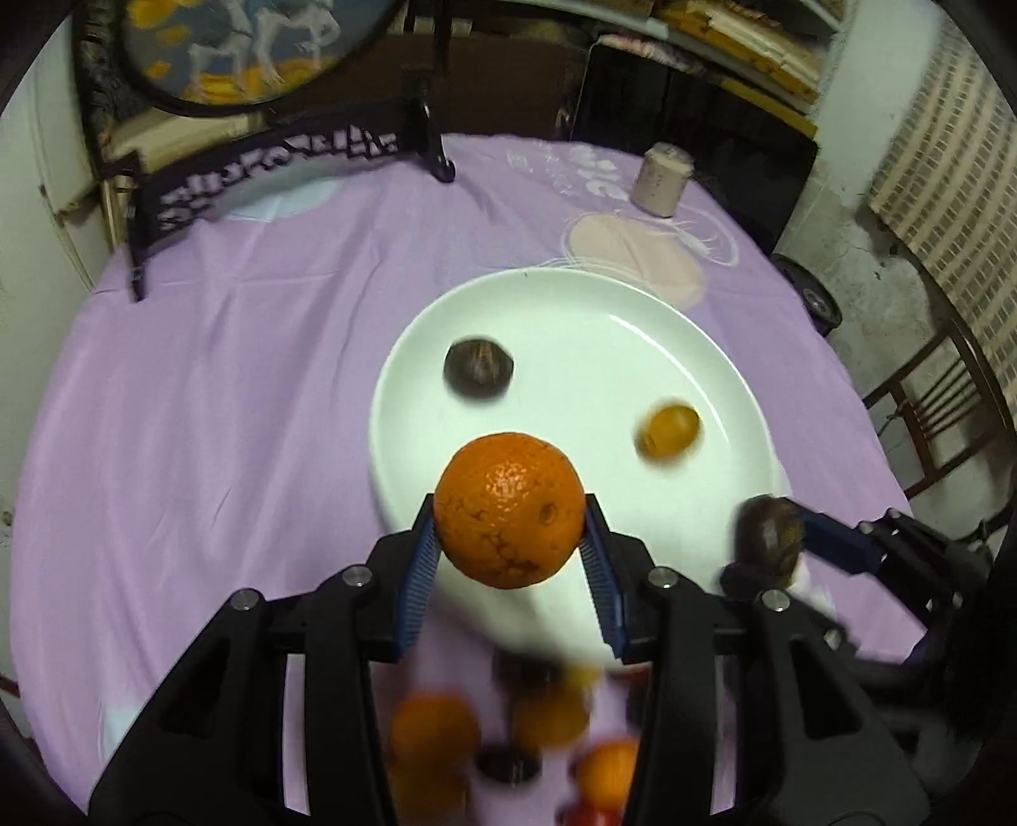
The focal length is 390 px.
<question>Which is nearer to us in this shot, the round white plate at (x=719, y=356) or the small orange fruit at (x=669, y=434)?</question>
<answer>The small orange fruit.</answer>
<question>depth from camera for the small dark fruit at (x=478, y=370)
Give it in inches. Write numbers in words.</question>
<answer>Nine inches.</answer>
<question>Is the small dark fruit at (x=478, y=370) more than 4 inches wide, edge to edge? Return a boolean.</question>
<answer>False</answer>
